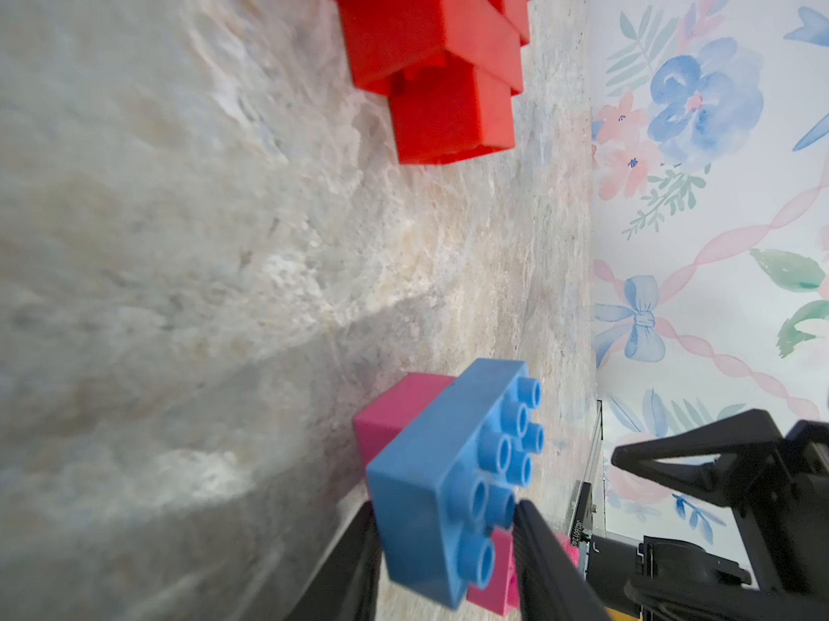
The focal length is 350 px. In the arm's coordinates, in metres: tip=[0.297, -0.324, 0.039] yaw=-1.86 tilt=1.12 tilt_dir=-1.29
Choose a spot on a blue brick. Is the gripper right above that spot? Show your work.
Blue brick: at (444, 473)
Going straight down, the gripper lands at: (449, 513)
Error right in the picture ≈ -0.020 m
Error up in the picture ≈ 0.019 m
Picture right, in the arm's axes = (cos(yaw), sin(yaw)) = (cos(-1.86), sin(-1.86)) = (-0.285, -0.958)
Picture up, in the arm's axes = (-sin(yaw), cos(yaw)) = (0.958, -0.285)
Move = error right × picture right + error up × picture up = -0.020 × (-0.285, -0.958) + 0.019 × (0.958, -0.285) = (0.024, 0.014) m
Target = tip + move = (0.297, -0.324) + (0.024, 0.014) = (0.321, -0.310) m
Distance to move = √(0.024² + 0.014²) = 0.028 m
Lined up (within 0.02 m)? 0.028 ≥ 0.02, so no
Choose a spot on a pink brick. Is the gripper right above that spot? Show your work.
Pink brick: at (398, 411)
Going straight down, the gripper lands at: (449, 513)
Error right in the picture ≈ -0.005 m
Error up in the picture ≈ 0.026 m
Picture right, in the arm's axes = (cos(yaw), sin(yaw)) = (cos(-1.86), sin(-1.86)) = (-0.285, -0.958)
Picture up, in the arm's axes = (-sin(yaw), cos(yaw)) = (0.958, -0.285)
Move = error right × picture right + error up × picture up = -0.005 × (-0.285, -0.958) + 0.026 × (0.958, -0.285) = (0.026, -0.003) m
Target = tip + move = (0.297, -0.324) + (0.026, -0.003) = (0.323, -0.327) m
Distance to move = √(0.026² + (-0.003)²) = 0.026 m
Lined up (within 0.02 m)? 0.026 ≥ 0.02, so no
